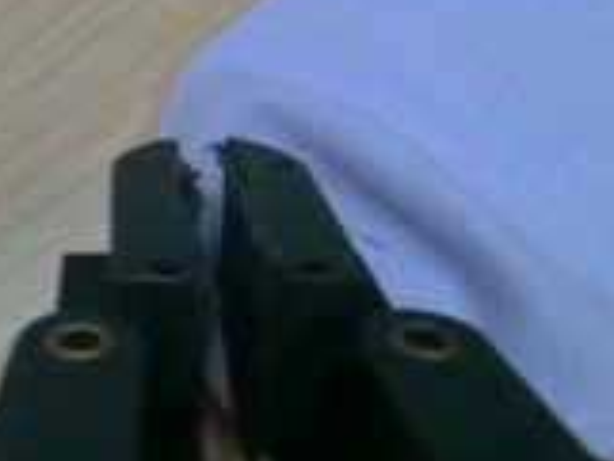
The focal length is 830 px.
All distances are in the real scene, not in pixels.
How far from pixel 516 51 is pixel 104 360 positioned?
104mm

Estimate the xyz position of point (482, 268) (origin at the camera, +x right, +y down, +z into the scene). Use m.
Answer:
(0.020, 0.004, 0.105)

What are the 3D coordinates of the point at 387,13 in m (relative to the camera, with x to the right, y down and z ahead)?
(0.013, -0.037, 0.145)

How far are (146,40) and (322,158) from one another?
0.042 meters

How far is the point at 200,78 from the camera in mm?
125

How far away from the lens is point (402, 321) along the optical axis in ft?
0.251

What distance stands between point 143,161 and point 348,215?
0.088 ft

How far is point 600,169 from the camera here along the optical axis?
0.142m

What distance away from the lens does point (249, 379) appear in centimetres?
8.3

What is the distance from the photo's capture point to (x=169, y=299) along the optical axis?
74 mm

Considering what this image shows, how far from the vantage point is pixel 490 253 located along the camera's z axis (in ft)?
0.345

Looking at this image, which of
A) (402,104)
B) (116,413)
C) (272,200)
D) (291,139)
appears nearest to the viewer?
(116,413)

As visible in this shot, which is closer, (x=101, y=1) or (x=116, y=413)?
(x=116, y=413)

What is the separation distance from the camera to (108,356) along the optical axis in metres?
0.067

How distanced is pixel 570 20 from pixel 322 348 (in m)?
0.099

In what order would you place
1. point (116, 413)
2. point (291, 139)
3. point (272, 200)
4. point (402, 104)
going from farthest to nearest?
point (402, 104) > point (291, 139) > point (272, 200) > point (116, 413)

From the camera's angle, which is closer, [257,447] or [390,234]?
[257,447]

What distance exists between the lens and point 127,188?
0.290 ft

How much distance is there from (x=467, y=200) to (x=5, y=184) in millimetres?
63

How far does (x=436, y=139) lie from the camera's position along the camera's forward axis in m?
0.126

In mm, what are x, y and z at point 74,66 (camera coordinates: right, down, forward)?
(-37, -26, 126)

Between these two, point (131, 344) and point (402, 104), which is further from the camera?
point (402, 104)
